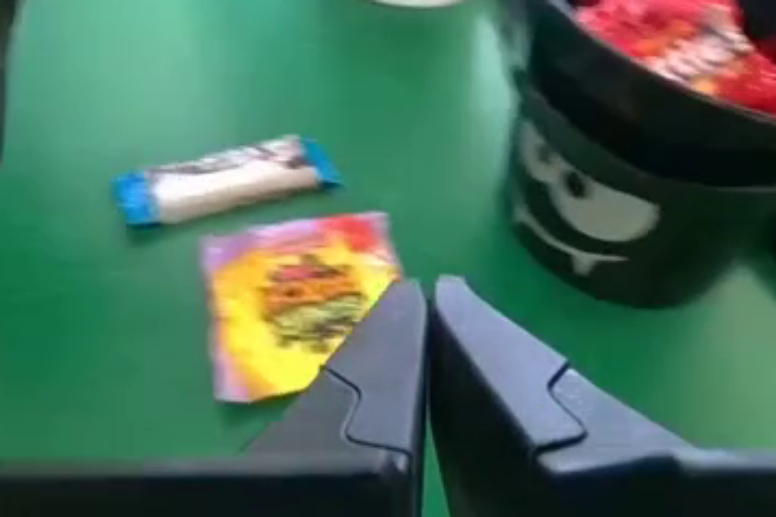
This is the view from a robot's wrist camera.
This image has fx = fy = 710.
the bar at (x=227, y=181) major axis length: 93 millimetres.
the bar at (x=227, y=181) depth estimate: 305 millimetres.
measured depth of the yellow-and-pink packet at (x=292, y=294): 265 millimetres.
